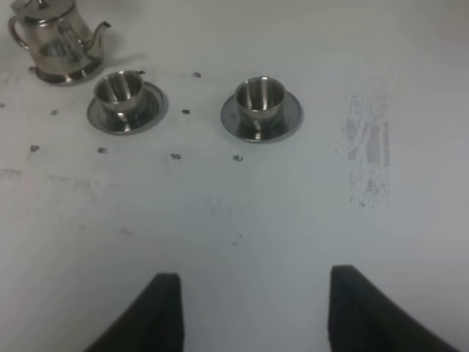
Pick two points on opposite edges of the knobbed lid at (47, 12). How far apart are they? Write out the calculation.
Actual span ~ 6.6 cm
Opposite edges: (15, 12), (67, 12)
Span in the image = 67 - 15 = 52 px
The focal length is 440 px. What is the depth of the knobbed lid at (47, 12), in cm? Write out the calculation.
Distance from the camera = focal length * actual span / span in the image = 440 * 6.6 / 52 = 55.8 cm
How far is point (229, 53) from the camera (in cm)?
61.8
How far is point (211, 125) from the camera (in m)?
0.53
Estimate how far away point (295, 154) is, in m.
0.49
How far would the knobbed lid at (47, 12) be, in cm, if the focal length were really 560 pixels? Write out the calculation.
Distance from the camera = focal length * actual span / span in the image = 560 * 6.6 / 52 = 71.1 cm
